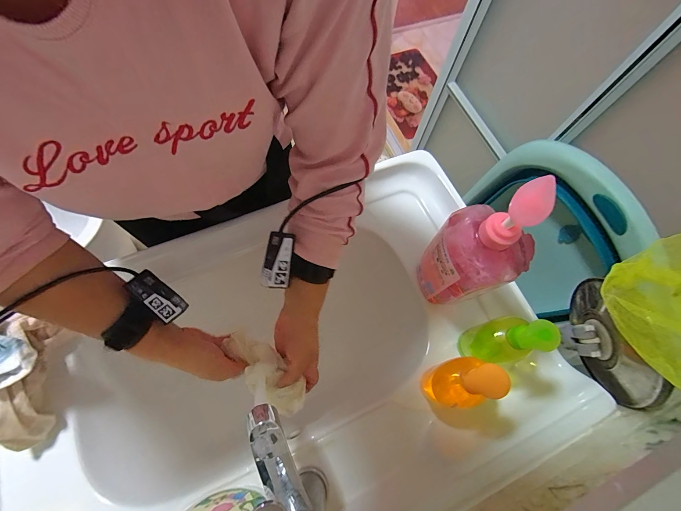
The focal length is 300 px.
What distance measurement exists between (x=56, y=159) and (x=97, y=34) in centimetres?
10.4

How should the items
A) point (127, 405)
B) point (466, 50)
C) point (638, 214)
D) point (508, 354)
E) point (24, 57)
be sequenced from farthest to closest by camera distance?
1. point (466, 50)
2. point (638, 214)
3. point (127, 405)
4. point (508, 354)
5. point (24, 57)

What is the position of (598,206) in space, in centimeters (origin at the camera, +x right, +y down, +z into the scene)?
(50.1, -9.5, 58.3)

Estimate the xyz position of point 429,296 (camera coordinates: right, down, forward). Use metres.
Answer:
(0.140, 0.064, 0.471)

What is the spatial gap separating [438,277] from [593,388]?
251mm

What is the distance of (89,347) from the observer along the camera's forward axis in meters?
0.472

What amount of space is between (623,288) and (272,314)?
553 mm

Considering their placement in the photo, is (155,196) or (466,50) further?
(466,50)

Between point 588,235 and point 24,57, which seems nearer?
point 24,57

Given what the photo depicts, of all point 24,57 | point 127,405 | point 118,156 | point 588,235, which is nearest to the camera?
point 24,57

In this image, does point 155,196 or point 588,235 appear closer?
point 155,196

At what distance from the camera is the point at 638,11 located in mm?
472

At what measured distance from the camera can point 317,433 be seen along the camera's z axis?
0.435 m

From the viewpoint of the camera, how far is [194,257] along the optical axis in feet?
2.022

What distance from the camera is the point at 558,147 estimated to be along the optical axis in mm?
641

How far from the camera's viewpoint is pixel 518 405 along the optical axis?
407 millimetres

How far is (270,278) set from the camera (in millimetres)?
366

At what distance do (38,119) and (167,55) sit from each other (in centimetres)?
9.7

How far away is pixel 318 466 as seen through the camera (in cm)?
40.6

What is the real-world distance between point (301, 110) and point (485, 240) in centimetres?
22.4

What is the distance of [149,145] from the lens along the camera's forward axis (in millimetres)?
263

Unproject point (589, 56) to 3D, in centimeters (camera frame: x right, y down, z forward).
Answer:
(48.4, -38.6, 58.2)

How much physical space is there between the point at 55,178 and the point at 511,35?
95.9 centimetres
